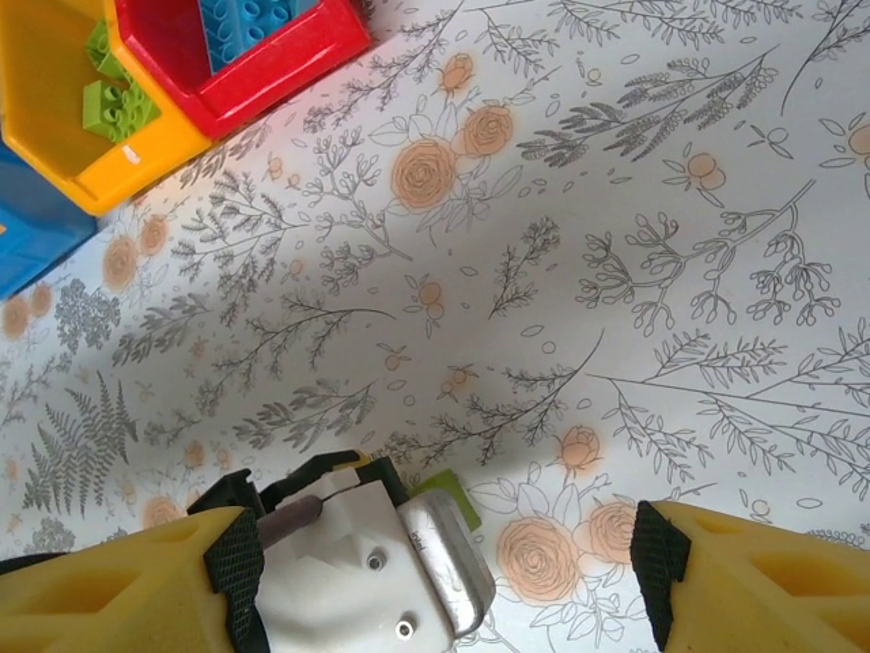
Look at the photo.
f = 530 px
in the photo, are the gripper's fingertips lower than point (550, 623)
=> no
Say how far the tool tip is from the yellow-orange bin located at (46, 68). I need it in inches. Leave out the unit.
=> 17.3
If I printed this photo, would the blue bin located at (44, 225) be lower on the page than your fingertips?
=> no
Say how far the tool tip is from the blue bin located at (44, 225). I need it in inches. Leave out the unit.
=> 15.7
